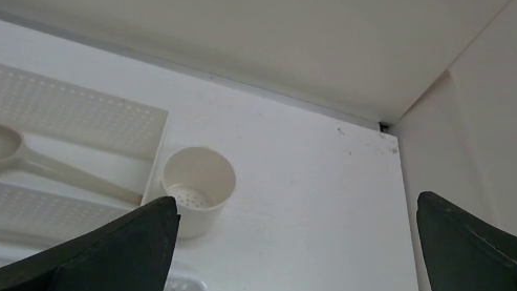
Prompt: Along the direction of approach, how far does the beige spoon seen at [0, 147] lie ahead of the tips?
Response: 19.2 cm

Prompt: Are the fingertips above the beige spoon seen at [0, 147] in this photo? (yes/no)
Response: no

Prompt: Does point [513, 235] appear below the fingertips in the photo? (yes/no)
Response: yes

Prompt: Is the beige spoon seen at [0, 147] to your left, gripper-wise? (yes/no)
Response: yes

